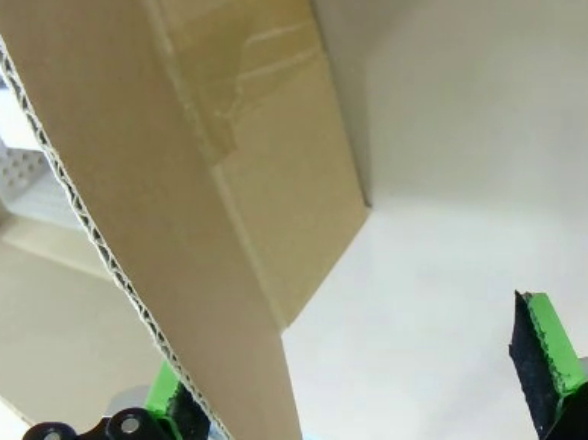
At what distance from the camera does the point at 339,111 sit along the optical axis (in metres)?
0.30

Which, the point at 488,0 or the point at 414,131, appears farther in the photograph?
the point at 414,131

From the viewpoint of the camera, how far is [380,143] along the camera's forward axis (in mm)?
299

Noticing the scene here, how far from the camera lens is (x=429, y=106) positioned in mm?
268

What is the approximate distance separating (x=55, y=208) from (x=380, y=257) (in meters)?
0.29

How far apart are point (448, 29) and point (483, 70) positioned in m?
0.03

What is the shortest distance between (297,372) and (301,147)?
327mm

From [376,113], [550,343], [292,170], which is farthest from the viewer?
[376,113]

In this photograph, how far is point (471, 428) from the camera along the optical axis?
16.98 inches

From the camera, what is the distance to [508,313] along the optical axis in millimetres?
326

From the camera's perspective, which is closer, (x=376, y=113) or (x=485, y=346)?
(x=376, y=113)

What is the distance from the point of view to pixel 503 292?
1.042 feet

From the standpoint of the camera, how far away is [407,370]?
42.4 cm

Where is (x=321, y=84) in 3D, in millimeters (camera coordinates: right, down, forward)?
(14, -70, 279)

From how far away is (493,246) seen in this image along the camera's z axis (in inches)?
11.84

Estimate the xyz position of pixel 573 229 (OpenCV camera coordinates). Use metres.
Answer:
(0.145, 0.006, 0.263)

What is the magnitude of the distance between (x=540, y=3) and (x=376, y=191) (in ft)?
0.49

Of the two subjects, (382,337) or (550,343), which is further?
(382,337)

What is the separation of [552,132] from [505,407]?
244 mm

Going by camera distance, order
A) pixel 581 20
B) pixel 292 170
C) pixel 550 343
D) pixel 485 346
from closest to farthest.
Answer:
pixel 550 343 < pixel 581 20 < pixel 292 170 < pixel 485 346

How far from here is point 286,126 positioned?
240 millimetres

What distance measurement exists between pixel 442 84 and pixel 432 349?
8.34 inches

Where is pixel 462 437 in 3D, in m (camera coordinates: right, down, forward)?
(0.145, 0.195, 0.449)
